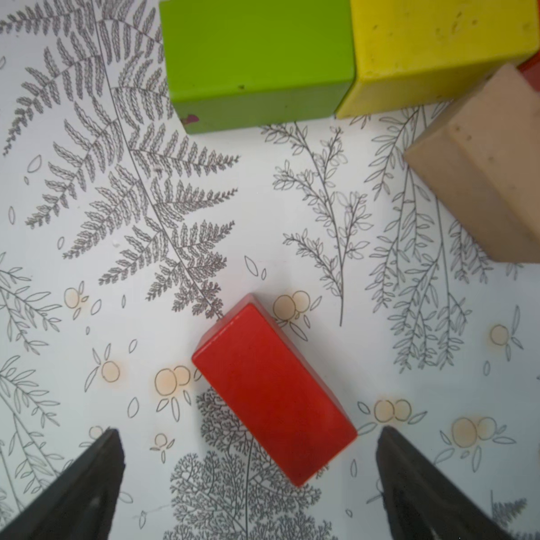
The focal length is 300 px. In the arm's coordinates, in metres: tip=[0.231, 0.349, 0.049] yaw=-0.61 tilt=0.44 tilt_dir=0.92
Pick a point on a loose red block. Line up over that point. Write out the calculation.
Loose red block: pixel (272, 389)
Where the gripper would land: (247, 423)
Gap right in the image ≈ 0.009 m
Gap up in the image ≈ 0.012 m
Image right, in the arm's axes = (cos(yaw), sin(yaw)) = (cos(-0.61), sin(-0.61)) = (0.820, -0.573)
Image up, in the arm's axes = (-sin(yaw), cos(yaw)) = (0.573, 0.820)
Move = gap right * image right + gap up * image up = 0.009 * (0.820, -0.573) + 0.012 * (0.573, 0.820) = (0.014, 0.005) m
Goal = tip + move = (0.231, 0.349) + (0.014, 0.005) = (0.245, 0.354) m
Distance to move = sqrt(0.014^2 + 0.005^2) = 0.015 m
Lined up already (within 0.02 m)? 0.015 < 0.02, so yes
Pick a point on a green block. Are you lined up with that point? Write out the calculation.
Green block: pixel (253, 60)
Where the gripper would land: (247, 423)
Gap right in the image ≈ 0.000 m
Gap up in the image ≈ 0.115 m
Image right, in the arm's axes = (cos(yaw), sin(yaw)) = (cos(-0.61), sin(-0.61)) = (0.820, -0.573)
Image up, in the arm's axes = (-sin(yaw), cos(yaw)) = (0.573, 0.820)
Move = gap right * image right + gap up * image up = 0.000 * (0.820, -0.573) + 0.115 * (0.573, 0.820) = (0.066, 0.094) m
Goal = tip + move = (0.231, 0.349) + (0.066, 0.094) = (0.297, 0.443) m
Distance to move = sqrt(0.066^2 + 0.094^2) = 0.115 m
Lined up (within 0.02 m)? 0.115 >= 0.02, so no
